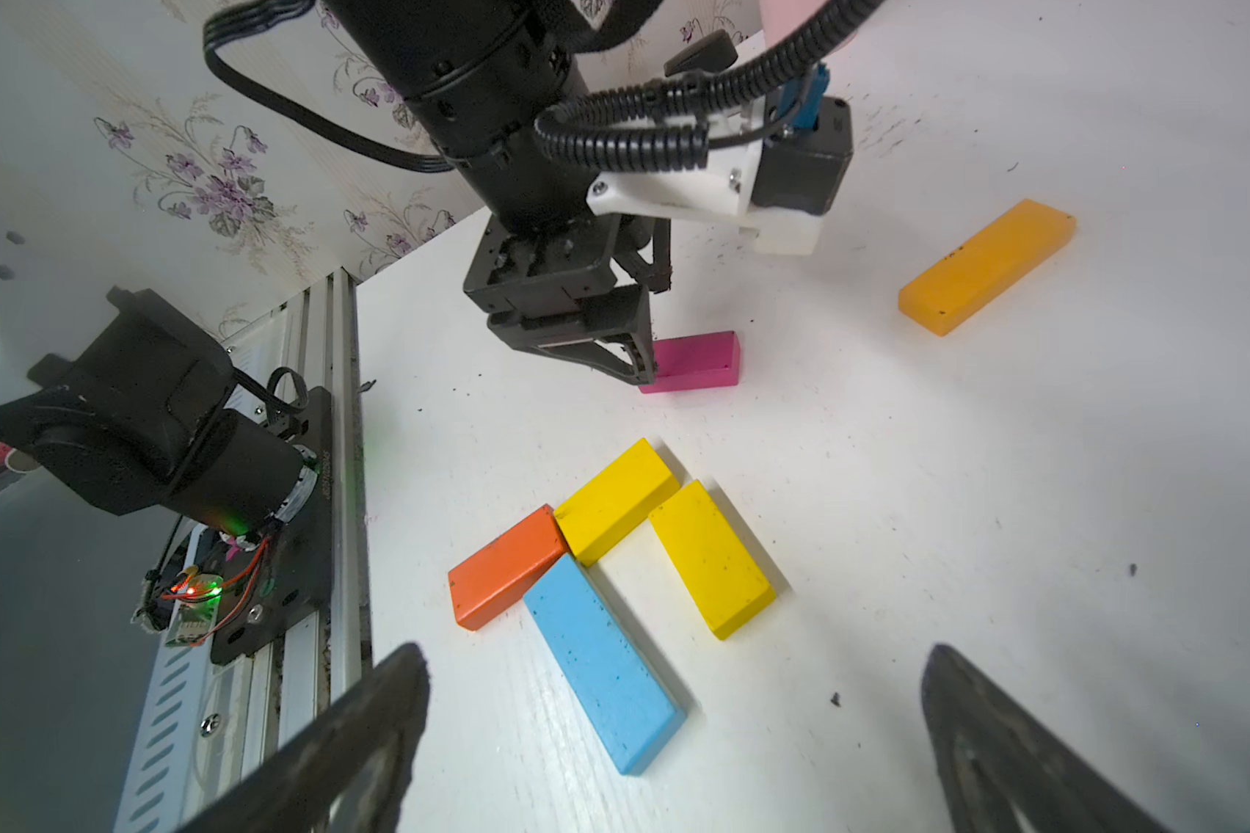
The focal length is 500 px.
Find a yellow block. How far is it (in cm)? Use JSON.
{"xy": [1019, 241], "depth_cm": 26.0}
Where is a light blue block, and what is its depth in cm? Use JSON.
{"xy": [633, 712], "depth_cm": 19.0}
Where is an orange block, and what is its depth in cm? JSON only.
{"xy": [500, 571], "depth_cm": 24.7}
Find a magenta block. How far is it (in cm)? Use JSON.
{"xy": [696, 363], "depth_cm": 28.4}
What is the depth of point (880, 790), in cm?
16.5
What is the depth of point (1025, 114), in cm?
33.8
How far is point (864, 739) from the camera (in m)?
0.17
